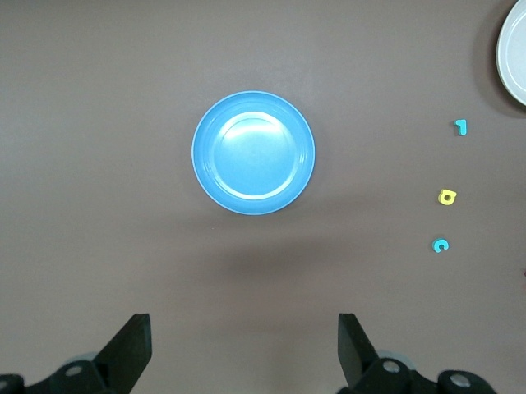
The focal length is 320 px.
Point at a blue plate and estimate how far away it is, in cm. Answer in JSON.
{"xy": [252, 147], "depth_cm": 52.8}
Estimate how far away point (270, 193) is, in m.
0.539
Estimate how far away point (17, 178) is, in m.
0.545
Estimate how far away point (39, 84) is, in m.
0.518
